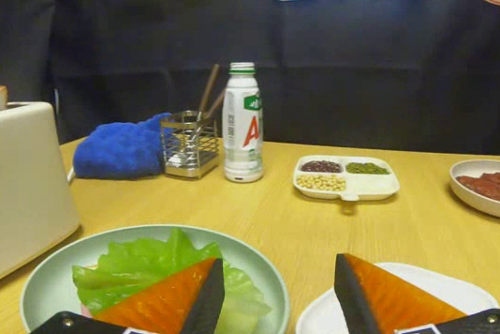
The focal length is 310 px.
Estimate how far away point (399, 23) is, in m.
0.57
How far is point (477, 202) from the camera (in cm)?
34.5
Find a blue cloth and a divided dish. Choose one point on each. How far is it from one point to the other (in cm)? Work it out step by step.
Blue cloth: at (123, 148), depth ≈ 46.3 cm
Divided dish: at (347, 176), depth ≈ 46.2 cm
Gap across the image ≈ 36.8 cm
Depth gap = 46.3 - 46.2 = 0.1 cm
Distance = sqrt(gap across the image^2 + depth gap^2) = sqrt(36.8^2 + 0.1^2) = 36.8 cm
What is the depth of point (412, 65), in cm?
59.1
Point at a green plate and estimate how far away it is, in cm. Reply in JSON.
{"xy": [49, 287], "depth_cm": 16.8}
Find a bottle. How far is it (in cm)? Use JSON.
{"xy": [242, 122], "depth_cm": 45.1}
